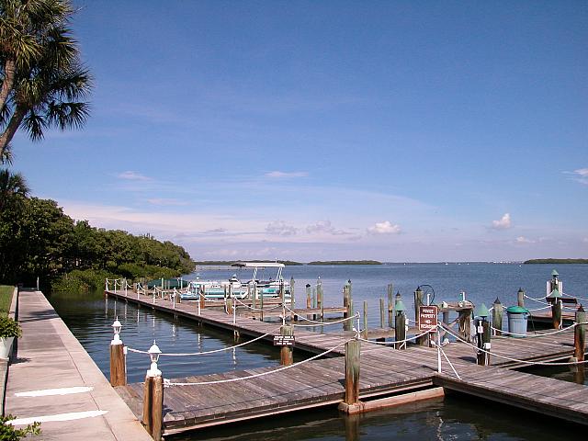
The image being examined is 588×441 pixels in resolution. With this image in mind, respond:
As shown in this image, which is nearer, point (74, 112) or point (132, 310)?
point (74, 112)

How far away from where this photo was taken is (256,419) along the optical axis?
12.0 metres

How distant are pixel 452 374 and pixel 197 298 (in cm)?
3361

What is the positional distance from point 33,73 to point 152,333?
13.6m

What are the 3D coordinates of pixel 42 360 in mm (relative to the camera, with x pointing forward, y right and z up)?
(14383, -6694, -3732)

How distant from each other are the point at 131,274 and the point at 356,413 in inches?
2372

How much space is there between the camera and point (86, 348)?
22250 millimetres

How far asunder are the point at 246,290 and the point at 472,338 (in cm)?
3069

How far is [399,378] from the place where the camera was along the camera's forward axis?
13.4m

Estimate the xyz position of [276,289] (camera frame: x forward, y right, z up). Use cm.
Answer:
(4722, -157, -607)

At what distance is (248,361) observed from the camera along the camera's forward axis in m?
19.9

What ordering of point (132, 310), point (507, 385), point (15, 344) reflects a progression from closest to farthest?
point (507, 385) → point (15, 344) → point (132, 310)

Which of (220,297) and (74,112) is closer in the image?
(74,112)

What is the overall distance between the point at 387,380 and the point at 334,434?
2361 millimetres

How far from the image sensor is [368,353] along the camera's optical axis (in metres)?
16.9

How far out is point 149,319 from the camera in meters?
33.7

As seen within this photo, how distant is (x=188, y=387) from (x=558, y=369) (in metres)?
12.5

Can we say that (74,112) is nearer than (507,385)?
No

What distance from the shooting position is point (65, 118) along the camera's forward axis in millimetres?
23297

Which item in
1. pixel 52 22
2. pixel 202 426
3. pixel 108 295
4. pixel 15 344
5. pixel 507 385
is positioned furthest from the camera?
pixel 108 295

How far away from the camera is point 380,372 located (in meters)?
14.1

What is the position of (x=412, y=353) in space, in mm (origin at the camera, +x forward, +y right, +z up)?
(16844, 3683, -4142)

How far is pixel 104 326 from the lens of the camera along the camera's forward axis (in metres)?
29.4
